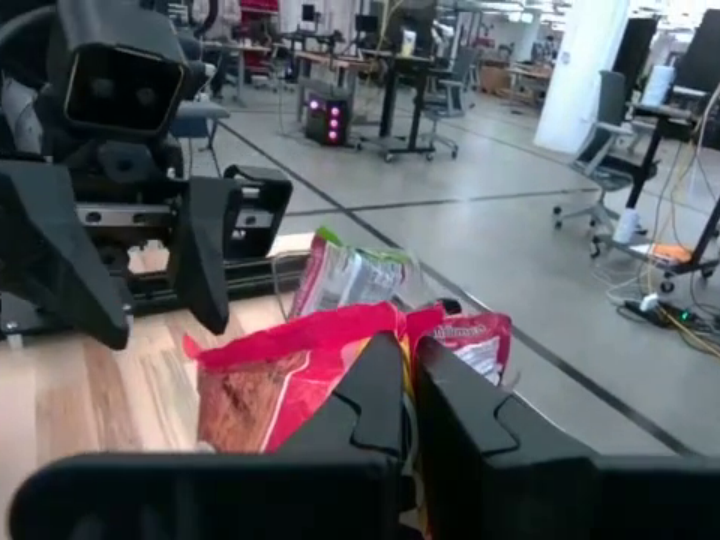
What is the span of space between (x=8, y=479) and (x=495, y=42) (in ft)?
23.069

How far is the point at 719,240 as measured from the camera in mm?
3534

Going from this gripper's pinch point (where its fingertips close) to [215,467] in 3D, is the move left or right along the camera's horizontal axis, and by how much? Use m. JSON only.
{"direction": "left", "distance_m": 0.021}

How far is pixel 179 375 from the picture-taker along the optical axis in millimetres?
495

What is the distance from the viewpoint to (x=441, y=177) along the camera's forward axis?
501.5cm

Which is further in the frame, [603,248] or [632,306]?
[603,248]

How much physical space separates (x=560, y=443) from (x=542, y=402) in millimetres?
2103

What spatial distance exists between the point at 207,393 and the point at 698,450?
223.6cm

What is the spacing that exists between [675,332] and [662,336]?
14.1 centimetres

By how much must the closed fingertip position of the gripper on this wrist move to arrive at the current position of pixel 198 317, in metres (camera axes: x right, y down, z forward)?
(-0.080, 0.001, 0.098)

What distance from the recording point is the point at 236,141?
519.5cm

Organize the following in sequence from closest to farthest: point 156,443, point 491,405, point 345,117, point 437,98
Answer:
point 491,405, point 156,443, point 345,117, point 437,98

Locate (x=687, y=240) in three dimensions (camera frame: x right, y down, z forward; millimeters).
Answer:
(2369, -211, 3489)

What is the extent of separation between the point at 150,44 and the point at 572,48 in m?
6.429

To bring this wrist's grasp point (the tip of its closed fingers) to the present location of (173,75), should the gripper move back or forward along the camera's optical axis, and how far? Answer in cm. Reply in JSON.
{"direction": "forward", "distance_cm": 10.7}

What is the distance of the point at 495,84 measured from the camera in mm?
6551

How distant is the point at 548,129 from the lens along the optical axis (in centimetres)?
589.3

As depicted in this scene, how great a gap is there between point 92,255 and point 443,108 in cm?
624.4

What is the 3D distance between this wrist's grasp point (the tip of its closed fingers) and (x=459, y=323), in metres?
0.280

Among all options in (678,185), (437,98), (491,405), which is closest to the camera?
(491,405)

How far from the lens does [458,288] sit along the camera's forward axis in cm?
283.1

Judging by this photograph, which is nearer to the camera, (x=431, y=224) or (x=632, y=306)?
(x=632, y=306)

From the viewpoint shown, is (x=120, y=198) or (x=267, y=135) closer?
(x=120, y=198)

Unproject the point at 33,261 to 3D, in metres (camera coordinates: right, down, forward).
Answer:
(-0.132, -0.003, 0.196)

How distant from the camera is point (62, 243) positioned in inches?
6.96

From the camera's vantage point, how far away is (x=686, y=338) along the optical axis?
8.556 ft

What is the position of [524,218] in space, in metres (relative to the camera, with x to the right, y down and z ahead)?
(1.410, -0.443, 4.180)
